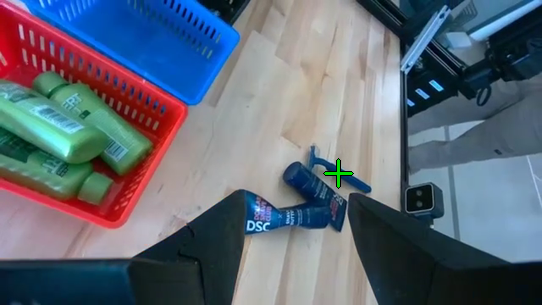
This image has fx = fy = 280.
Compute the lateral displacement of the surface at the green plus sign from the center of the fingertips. Maybe 78mm right.
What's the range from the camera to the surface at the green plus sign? Around 370mm.
